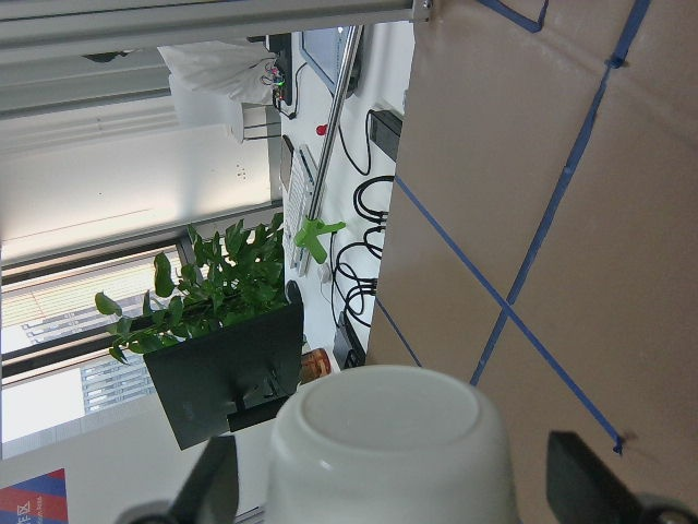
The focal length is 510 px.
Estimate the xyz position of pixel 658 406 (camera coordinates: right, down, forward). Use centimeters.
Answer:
(22.8, 10.8, 37.6)

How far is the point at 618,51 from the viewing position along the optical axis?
0.33 metres

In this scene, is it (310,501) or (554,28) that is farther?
(554,28)

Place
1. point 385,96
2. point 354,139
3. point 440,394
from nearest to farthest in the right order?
point 440,394 < point 385,96 < point 354,139

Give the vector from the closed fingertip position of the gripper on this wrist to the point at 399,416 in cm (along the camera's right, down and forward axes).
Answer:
(-0.1, -2.2, -4.3)

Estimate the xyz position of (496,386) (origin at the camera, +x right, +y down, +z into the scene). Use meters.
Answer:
(0.163, 0.140, 0.570)

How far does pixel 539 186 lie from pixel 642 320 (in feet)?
0.44

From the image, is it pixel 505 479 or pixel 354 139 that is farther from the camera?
pixel 354 139

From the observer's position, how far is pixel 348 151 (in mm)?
958

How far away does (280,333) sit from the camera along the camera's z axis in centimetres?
105.9

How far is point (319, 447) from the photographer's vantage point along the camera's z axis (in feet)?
0.36

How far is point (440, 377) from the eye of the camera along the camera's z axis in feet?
0.43

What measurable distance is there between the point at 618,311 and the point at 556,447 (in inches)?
11.47

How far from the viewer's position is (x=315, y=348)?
1.59 meters

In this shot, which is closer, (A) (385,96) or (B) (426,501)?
(B) (426,501)

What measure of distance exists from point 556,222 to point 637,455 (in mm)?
199

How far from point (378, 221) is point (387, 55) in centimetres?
24.8

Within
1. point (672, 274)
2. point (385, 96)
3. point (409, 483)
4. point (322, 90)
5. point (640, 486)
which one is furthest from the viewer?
point (322, 90)

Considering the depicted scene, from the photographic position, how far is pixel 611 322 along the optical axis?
39.7 cm

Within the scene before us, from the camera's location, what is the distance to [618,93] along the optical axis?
339 millimetres

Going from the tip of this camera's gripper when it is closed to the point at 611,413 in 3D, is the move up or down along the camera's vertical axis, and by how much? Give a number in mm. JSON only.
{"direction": "down", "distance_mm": 68}

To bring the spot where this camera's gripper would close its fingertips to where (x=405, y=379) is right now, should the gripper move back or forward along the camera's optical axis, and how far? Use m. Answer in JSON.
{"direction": "back", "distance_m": 0.030}

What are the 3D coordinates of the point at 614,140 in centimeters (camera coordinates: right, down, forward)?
(18.3, -8.5, 35.2)

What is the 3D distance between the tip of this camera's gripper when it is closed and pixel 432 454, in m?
0.05

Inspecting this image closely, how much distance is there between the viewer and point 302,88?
1091 millimetres

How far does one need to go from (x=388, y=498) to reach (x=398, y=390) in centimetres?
2.8

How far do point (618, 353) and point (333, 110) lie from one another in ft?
1.92
